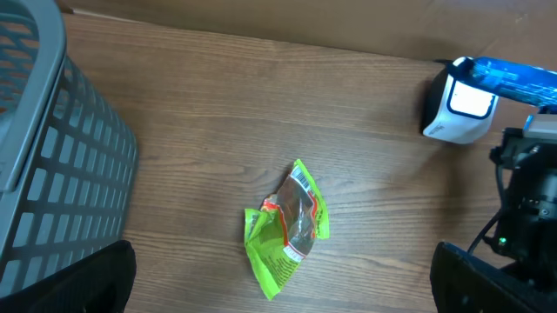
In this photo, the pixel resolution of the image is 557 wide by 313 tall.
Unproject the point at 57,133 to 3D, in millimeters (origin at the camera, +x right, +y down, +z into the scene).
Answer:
(-204, -22, 256)

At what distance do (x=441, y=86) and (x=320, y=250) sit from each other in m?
0.342

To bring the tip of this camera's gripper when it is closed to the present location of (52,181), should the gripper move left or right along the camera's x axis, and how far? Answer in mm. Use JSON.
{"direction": "left", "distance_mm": 208}

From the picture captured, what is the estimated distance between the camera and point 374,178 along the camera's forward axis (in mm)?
489

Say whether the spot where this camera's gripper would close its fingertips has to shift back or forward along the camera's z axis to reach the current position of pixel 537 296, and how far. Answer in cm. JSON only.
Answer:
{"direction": "back", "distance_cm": 3.6}

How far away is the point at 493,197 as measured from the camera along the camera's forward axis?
19.34 inches

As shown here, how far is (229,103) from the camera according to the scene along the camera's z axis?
1.674ft

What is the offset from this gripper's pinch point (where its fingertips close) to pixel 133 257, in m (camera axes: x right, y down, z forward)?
(-0.050, 0.001, 0.001)

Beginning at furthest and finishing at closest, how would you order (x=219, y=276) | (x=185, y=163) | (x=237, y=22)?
(x=237, y=22) → (x=185, y=163) → (x=219, y=276)

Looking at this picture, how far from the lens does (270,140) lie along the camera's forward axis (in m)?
0.496

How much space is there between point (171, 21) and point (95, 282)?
0.567 m

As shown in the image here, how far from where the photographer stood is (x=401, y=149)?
505 millimetres

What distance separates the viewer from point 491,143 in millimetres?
516

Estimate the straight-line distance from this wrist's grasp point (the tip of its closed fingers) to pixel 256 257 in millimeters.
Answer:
333

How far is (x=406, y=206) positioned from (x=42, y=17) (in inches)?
20.44

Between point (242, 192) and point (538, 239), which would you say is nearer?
point (538, 239)

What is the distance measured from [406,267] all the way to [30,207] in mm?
487

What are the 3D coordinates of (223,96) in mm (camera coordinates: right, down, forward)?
(-104, -110, 513)

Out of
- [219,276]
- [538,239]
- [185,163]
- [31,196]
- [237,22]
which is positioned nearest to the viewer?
[31,196]

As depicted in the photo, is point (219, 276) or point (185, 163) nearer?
point (219, 276)

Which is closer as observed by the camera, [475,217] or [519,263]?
[519,263]

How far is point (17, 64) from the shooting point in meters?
0.325

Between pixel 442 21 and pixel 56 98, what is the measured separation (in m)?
0.538

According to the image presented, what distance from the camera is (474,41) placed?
1.617 ft

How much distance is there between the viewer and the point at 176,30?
21.32 inches

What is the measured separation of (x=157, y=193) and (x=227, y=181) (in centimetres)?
11.5

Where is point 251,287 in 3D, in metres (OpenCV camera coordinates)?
(-0.045, 0.201, 0.436)
